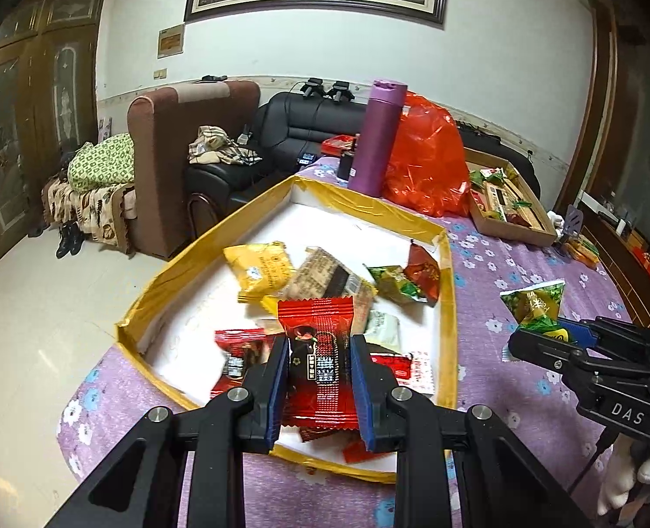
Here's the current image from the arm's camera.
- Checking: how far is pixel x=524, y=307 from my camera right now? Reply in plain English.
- Looks like 5 in.
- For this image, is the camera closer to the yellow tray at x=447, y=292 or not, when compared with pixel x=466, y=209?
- Yes
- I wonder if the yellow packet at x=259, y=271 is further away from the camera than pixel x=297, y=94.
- No
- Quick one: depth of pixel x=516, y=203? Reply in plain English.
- That's 19 in.
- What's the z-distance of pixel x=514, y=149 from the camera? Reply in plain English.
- Close to 56 in.
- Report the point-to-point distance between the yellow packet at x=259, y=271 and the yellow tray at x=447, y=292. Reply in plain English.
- They're about 7 in apart.
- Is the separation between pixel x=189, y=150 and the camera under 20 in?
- No
